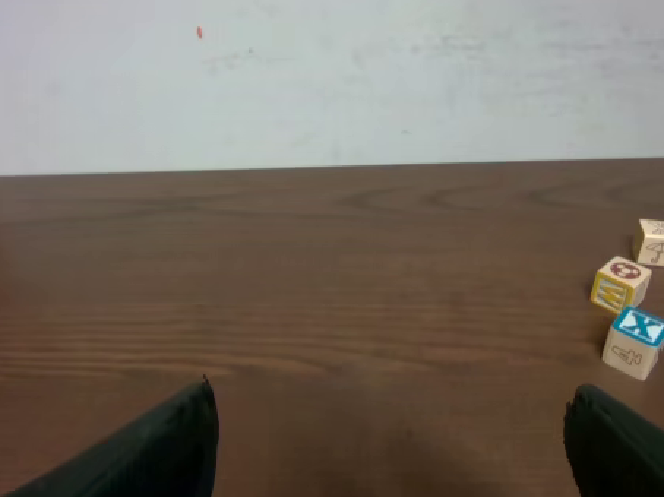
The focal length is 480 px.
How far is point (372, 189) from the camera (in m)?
0.553
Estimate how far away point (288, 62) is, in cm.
54.3
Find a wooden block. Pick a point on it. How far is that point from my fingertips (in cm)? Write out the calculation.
Where the fingertips would meet: pixel (388, 408), depth: about 9.5 cm
Wooden block: pixel (620, 281), depth: about 34.5 cm
Ahead = object depth - fingertip depth = 34.5 - 9.5 = 25.0 cm
Right of the fingertips: about 16.7 cm
Down from the fingertips: about -0.4 cm
Straight-line distance = sqrt(ahead^2 + right^2 + down^2) = sqrt(25.0^2 + 16.7^2 + (-0.4)^2) = 30.1 cm
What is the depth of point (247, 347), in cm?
34.1
